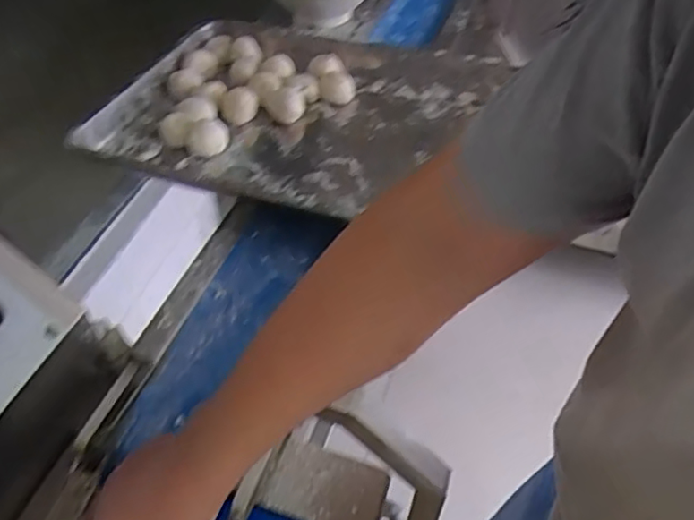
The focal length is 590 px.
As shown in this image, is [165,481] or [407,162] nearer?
[165,481]

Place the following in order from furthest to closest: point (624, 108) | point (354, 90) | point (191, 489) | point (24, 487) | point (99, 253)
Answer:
point (99, 253) → point (354, 90) → point (24, 487) → point (191, 489) → point (624, 108)

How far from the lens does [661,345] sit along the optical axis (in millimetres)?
297

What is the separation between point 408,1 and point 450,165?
3.023 ft

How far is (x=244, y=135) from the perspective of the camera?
2.670ft

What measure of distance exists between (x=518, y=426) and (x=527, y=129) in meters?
1.21

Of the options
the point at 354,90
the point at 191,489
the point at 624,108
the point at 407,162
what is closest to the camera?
the point at 624,108

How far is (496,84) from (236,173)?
0.40 m

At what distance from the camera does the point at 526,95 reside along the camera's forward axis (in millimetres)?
318

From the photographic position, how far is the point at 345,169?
76.9 cm

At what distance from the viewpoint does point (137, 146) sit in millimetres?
796

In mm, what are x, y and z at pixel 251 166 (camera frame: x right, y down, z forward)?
(-126, -122, 763)

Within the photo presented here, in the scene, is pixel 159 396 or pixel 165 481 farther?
pixel 159 396

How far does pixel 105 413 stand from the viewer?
20.70 inches

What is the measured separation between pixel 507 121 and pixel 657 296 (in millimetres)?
114

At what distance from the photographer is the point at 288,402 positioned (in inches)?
14.85

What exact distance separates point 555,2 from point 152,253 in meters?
1.05

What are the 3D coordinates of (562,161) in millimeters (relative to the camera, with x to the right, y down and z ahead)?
(104, -48, 302)

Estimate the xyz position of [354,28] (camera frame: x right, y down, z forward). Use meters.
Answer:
(0.009, -0.407, 1.059)

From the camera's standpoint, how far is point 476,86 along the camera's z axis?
0.88m

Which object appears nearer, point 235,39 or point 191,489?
point 191,489

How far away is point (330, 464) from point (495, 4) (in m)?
1.11

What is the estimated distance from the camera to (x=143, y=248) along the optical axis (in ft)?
4.50
